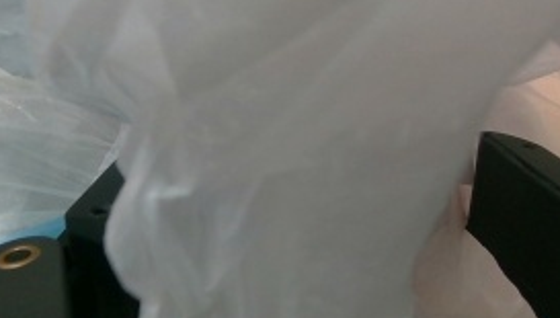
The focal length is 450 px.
From the lens, point column 468, row 206 is about one hundred three millimetres away.
The depth of point column 234, row 179 is seventy-one millimetres.
Judging by eye, point column 298, row 228 is seventy-three millimetres from the camera.
Seen from the camera, point column 222, row 117 lies at a depth of seventy-four millimetres.
The photo places point column 556, row 245 at a depth of seventy-one millimetres.
